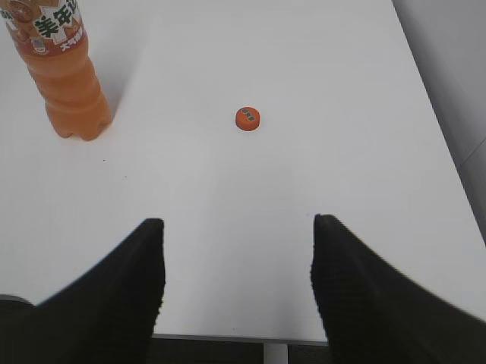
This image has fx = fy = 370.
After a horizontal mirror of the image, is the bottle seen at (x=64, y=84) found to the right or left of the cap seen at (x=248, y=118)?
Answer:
Right.
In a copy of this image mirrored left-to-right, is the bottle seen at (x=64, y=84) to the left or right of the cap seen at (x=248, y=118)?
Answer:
Right.
